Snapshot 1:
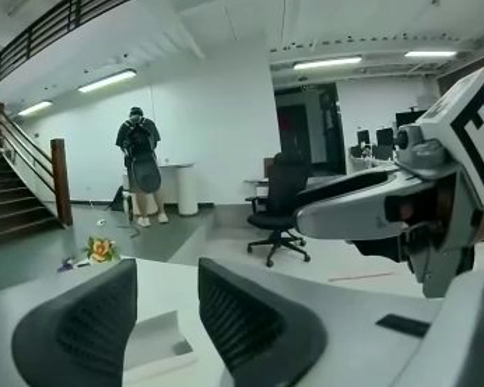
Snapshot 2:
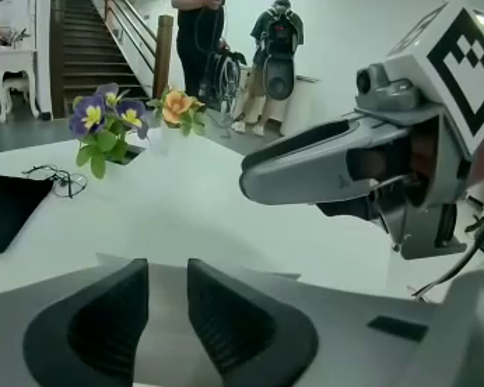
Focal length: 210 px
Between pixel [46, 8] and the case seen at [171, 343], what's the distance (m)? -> roughly 2.55 meters
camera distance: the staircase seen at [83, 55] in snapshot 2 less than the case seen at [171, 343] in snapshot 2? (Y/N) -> N
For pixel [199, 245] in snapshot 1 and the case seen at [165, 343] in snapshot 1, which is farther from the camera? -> pixel [199, 245] in snapshot 1
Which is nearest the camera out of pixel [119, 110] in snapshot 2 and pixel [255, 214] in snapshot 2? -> pixel [119, 110] in snapshot 2
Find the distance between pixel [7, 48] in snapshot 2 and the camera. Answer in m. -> roughly 0.93 meters
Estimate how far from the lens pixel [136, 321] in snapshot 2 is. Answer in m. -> roughly 0.09 meters
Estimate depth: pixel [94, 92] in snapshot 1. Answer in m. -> roughly 2.92 meters
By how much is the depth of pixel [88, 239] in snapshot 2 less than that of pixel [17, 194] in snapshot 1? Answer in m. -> 1.76 meters
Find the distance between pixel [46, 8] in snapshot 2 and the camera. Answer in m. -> roughly 0.90 meters
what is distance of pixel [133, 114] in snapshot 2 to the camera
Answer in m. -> roughly 0.21 meters
